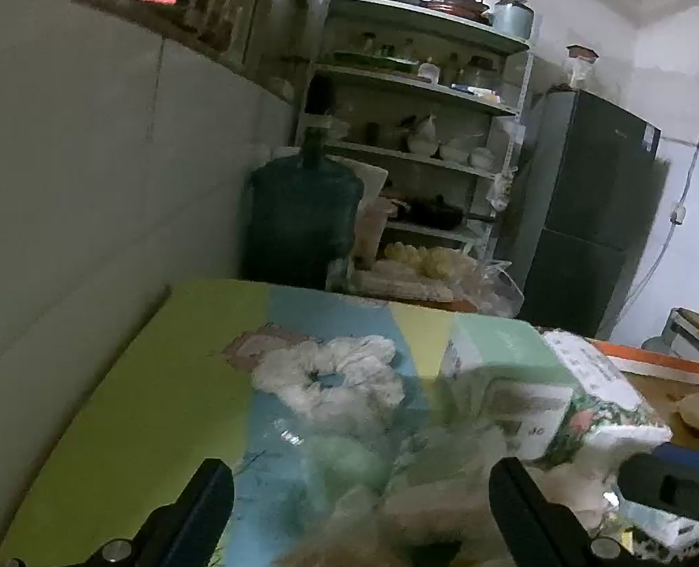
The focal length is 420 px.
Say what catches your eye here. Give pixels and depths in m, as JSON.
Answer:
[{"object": "mint-topped boxy pack", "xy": [496, 353], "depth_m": 0.256}, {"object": "floral tissue pack", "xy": [594, 401], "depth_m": 0.232}, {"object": "table", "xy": [142, 393], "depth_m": 0.262}]

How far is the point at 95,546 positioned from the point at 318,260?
87.2cm

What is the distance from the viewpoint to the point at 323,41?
6.379ft

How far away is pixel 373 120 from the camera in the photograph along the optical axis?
205.3 cm

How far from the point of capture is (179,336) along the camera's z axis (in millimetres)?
342

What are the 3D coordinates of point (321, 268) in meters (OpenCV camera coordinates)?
(-0.067, -0.036, 1.001)

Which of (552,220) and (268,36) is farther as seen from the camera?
(552,220)

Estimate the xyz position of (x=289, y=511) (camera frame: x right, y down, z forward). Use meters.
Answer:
(-0.032, 0.117, 0.192)

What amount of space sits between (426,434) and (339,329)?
0.649 ft

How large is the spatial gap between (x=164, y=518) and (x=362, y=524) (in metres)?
0.10

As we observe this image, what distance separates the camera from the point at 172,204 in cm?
43.7

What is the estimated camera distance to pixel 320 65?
1.72 meters

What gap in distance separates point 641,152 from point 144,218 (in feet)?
7.14

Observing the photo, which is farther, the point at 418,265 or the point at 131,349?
the point at 418,265

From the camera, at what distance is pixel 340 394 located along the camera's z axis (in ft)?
0.86

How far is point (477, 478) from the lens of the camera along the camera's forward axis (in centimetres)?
16.3

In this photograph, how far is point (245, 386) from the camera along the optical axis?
291mm
